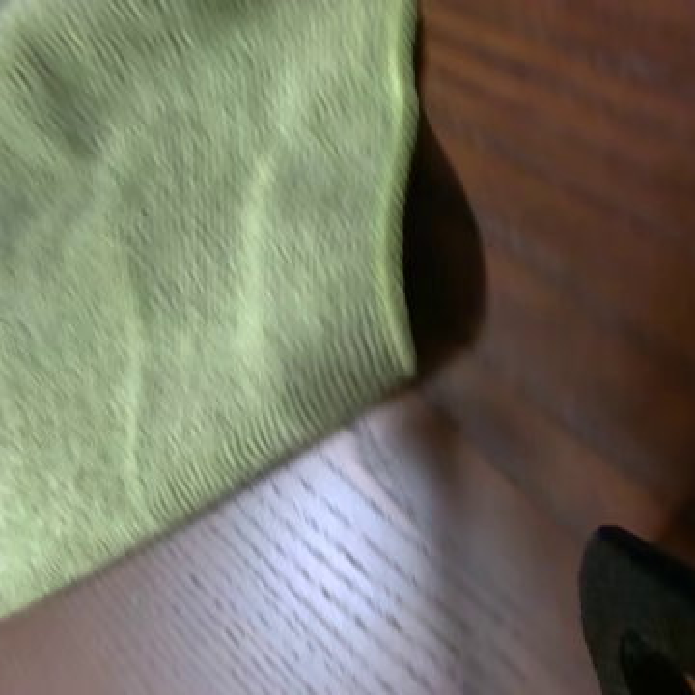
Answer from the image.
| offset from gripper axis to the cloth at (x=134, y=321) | 3.8 centimeters to the left / 0.7 centimeters up. |
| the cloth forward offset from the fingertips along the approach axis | 8.4 centimeters. |
